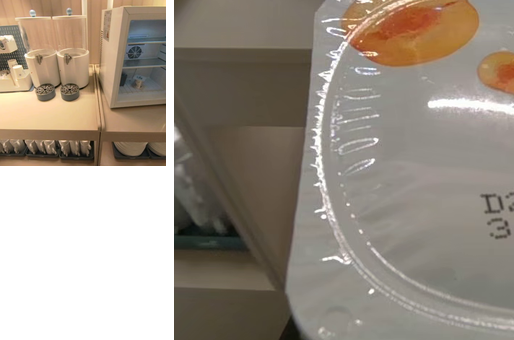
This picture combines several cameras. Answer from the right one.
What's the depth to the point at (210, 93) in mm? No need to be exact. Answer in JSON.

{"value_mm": 478}

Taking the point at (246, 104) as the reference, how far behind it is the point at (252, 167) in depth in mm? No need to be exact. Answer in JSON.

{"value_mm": 186}

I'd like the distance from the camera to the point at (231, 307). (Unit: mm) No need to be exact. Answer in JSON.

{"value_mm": 912}

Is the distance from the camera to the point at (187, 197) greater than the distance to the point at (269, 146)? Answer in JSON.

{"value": true}

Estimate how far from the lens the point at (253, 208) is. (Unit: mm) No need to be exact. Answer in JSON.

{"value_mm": 675}

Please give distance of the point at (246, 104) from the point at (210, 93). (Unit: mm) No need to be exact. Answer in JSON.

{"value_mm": 34}

